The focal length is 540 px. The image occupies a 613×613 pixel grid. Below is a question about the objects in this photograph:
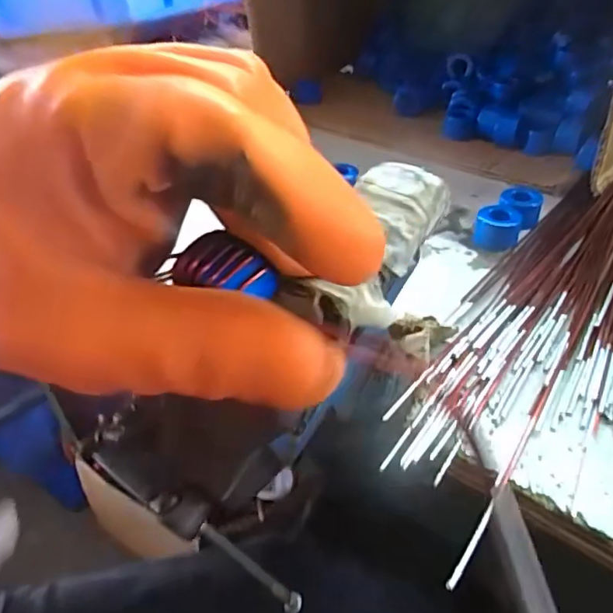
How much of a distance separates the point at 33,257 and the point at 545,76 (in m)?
0.488

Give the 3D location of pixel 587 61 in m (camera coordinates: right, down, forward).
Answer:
(0.256, -0.223, 0.485)

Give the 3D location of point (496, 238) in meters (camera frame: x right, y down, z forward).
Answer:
(0.120, -0.043, 0.338)

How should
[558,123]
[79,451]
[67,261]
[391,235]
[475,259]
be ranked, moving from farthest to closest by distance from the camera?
[79,451] > [558,123] > [475,259] > [391,235] > [67,261]

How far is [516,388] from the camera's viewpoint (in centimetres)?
24.4

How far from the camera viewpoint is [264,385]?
0.138 metres

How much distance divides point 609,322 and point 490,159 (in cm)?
19.9

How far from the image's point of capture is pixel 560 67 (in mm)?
485

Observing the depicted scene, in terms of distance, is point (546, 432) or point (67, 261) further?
point (546, 432)

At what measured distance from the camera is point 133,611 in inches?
16.91

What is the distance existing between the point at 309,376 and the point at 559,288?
0.212m

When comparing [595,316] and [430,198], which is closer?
[430,198]

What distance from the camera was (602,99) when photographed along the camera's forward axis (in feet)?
1.341

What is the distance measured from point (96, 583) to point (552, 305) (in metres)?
0.406

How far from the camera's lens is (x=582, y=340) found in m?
0.264

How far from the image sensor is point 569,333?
266 mm

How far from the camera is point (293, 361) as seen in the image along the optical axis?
0.437ft

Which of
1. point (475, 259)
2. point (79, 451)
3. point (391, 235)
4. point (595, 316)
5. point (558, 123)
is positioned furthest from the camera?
point (79, 451)

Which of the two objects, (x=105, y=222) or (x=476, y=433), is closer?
(x=105, y=222)

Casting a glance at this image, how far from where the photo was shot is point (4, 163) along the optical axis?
136mm

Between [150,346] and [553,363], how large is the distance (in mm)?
197

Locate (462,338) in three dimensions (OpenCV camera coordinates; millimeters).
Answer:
(77, 16, 264)

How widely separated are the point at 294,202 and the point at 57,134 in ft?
0.194
